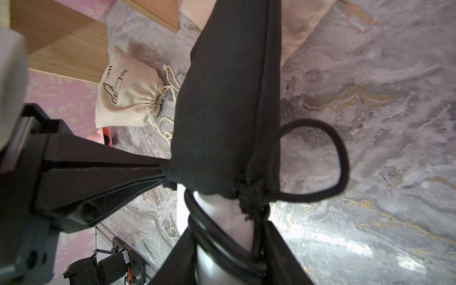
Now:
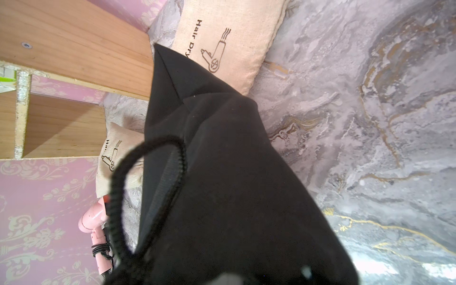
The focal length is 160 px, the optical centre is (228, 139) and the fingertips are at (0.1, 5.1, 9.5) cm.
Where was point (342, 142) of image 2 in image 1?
[418, 132]
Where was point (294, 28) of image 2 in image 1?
out of view
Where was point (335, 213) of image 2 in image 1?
[374, 208]
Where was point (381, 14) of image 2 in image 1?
out of view
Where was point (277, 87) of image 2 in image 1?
[347, 41]
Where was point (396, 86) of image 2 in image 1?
out of view
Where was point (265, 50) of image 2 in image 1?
out of view
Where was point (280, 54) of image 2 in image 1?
out of view
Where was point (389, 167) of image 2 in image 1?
out of view
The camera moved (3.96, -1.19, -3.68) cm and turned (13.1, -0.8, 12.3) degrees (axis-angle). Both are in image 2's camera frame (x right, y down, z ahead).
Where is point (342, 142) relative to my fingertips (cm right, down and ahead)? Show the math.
Same point in image 1: (418, 132)
Lens distortion: small
With the camera's turn undone = (418, 132) rotated by (-13.1, 0.8, -12.3) degrees = (419, 128)
Shift in x = 419 - 342 = 77 px
Pixels from centre = 419 - 228 = 191 px
Depth = (focal length * move right - pixels from centre * move ahead) / shift = (160 * 3.96 - 191 * (-3.68)) / 77 = (633.6 - (-702.88)) / 77 = 1336.48 / 77 = 17.4 cm
Right of the camera = (x - centre x) * depth / focal length = (342 - 228) * 17.4 / 160 = 12.4 cm
Down from the camera = (y - centre y) * depth / focal length = (142 - 139) * 17.4 / 160 = 0.3 cm
From the fingertips = (right, down, depth) - fingertips = (12.4, 0.3, 17.4) - (0.1, 5.1, 9.5) = (12.3, -4.8, 7.9) cm
Would the fingertips close on that exact spot? no
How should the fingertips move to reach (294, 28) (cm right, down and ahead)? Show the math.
Same point in image 1: out of view, so can't triangulate
Estimated depth: about 20.7 cm
Right of the camera: about 8.6 cm
Down from the camera: about -13.5 cm
From the fingertips = (right, down, depth) - fingertips = (8.6, -13.5, 20.7) - (0.1, 5.1, 9.5) = (8.5, -18.6, 11.2) cm
Would the fingertips close on that exact spot? no
